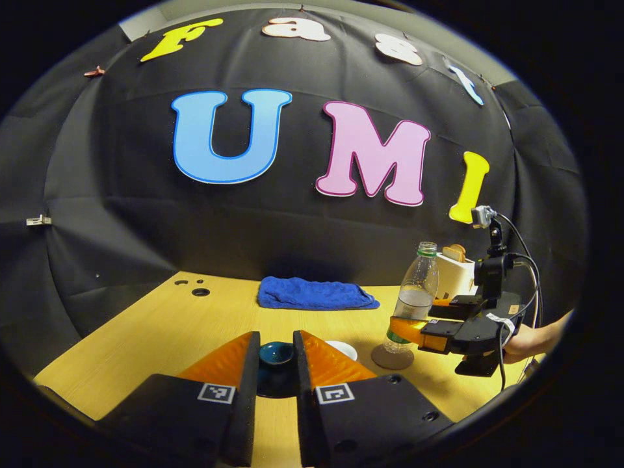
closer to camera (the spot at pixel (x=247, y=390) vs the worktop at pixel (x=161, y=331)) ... spot at pixel (x=247, y=390)
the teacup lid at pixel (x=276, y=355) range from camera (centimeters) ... 10.9
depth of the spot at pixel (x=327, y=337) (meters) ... 0.399
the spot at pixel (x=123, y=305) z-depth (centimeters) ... 39.2
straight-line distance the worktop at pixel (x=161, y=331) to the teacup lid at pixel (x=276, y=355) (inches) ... 13.8
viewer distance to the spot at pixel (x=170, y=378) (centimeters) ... 5.0
